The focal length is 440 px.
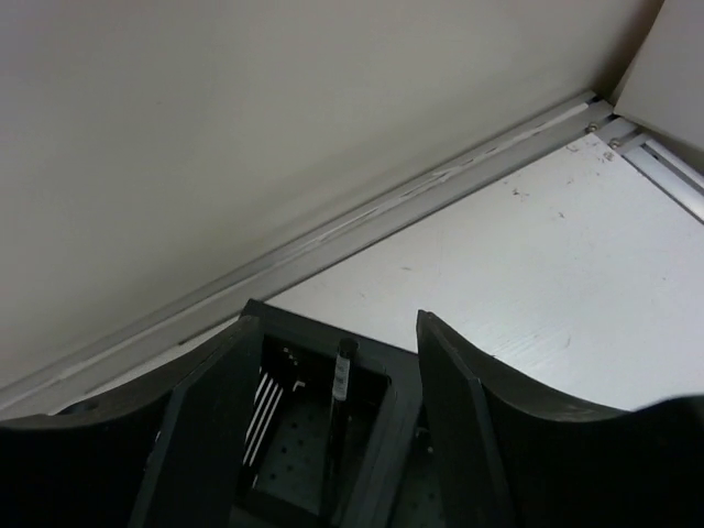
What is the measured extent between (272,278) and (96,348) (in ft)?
0.55

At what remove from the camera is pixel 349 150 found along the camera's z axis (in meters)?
0.36

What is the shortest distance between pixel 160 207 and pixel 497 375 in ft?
0.92

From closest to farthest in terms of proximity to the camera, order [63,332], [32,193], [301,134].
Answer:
[32,193]
[301,134]
[63,332]

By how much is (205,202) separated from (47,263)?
0.372 ft

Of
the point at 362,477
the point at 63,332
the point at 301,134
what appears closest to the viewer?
the point at 362,477

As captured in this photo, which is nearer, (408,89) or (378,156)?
(408,89)

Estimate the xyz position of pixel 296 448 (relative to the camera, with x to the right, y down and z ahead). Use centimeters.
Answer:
(-3.7, 11.7, 27.9)

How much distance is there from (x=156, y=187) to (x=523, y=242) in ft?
0.97

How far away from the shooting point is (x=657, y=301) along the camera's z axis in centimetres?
34.4

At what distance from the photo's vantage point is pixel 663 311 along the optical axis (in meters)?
0.34

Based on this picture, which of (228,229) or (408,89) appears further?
(228,229)

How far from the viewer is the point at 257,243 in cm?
39.7

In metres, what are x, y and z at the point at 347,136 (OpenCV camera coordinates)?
(-0.006, -0.103, 0.343)

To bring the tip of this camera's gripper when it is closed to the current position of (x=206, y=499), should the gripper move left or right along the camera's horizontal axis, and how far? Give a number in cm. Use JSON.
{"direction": "left", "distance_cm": 2.7}

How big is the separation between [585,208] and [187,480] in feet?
1.32

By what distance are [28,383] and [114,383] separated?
0.08 meters

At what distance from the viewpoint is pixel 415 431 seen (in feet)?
0.63

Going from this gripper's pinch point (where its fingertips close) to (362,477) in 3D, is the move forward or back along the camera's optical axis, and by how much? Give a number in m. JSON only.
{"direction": "forward", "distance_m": 0.036}

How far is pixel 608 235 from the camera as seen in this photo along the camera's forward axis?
376 mm

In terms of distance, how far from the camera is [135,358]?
373 millimetres

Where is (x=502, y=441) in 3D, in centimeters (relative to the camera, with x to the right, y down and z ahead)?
(2.2, 2.6, 6.4)

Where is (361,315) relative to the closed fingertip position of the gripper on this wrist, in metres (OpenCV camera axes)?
(0.011, 0.021, 0.214)

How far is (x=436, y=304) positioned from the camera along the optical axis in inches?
14.23

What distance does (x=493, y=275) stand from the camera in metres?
0.37

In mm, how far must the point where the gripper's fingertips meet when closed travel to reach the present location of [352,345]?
64
